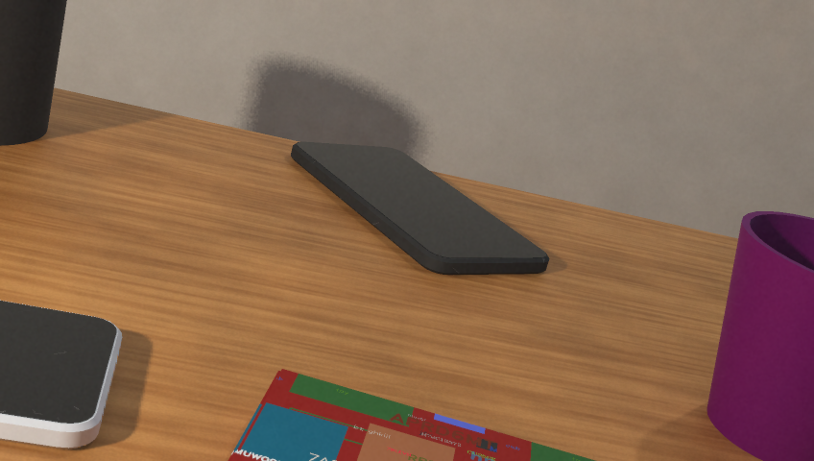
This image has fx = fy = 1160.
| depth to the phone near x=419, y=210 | 22.1 inches |
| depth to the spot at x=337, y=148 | 24.6 inches |
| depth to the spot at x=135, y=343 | 15.2 inches |
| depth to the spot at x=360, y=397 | 14.1 inches |
